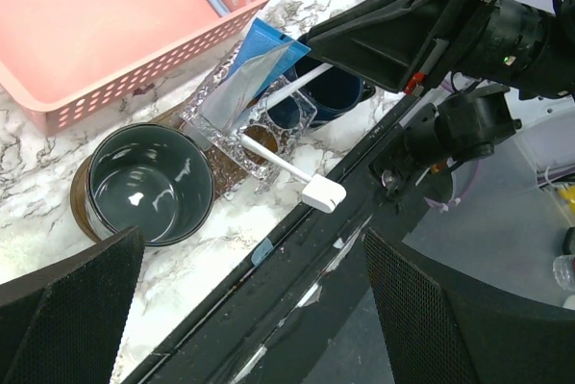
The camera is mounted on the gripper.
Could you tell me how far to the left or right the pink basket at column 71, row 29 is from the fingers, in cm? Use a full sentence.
The off-center distance of the pink basket at column 71, row 29 from the gripper centerline is 19.3 cm to the left.
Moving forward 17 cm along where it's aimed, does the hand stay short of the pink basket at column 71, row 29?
Yes
